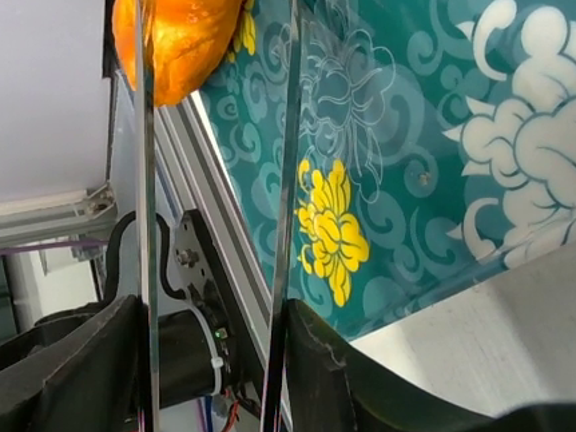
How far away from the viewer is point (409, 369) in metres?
0.206

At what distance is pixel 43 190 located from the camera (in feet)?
2.088

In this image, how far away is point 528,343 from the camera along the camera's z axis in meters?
0.157

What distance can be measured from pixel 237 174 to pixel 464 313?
0.145 meters

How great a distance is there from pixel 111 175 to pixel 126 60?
0.388 metres

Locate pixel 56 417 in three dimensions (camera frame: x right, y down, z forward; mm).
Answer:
(-35, 30, 74)

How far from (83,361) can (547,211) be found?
0.119 m

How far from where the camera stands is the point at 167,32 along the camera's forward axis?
0.251 meters

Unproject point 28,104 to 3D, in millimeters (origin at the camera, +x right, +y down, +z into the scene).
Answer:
(-268, -115, 523)

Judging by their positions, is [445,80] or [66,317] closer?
[445,80]

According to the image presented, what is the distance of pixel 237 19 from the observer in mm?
254

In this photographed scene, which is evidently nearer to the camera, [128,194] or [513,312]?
[513,312]

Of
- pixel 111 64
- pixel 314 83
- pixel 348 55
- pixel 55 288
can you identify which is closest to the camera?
pixel 348 55

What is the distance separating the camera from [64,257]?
29.67 inches

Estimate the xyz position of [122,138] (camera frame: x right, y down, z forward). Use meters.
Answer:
(-0.179, -0.083, 0.554)

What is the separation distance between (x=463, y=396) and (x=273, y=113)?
149 millimetres

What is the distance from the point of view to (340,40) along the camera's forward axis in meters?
0.202

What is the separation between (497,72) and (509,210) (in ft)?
0.122

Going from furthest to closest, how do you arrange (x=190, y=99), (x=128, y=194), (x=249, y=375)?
(x=128, y=194)
(x=190, y=99)
(x=249, y=375)

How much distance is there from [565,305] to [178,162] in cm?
32.9

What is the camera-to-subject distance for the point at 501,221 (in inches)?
6.07

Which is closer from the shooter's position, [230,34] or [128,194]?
[230,34]

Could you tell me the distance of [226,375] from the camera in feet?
1.154
